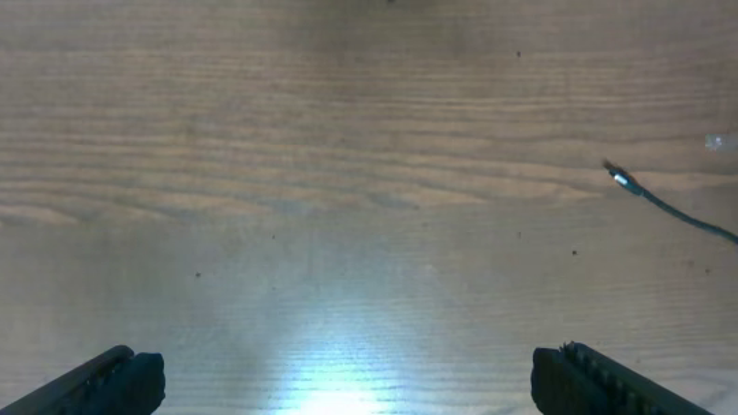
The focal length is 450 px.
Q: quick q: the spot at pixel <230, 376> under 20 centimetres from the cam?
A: no
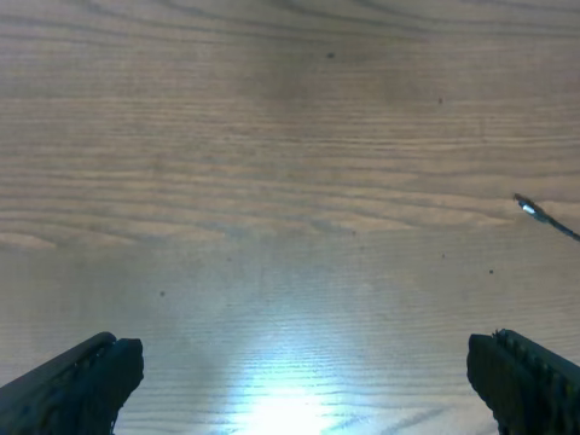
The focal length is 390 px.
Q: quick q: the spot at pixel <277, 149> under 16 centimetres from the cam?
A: no
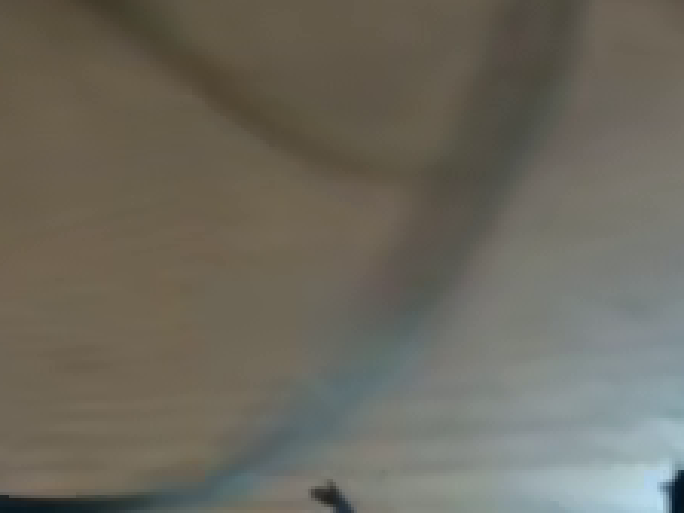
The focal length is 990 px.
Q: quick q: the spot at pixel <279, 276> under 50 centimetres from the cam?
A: yes
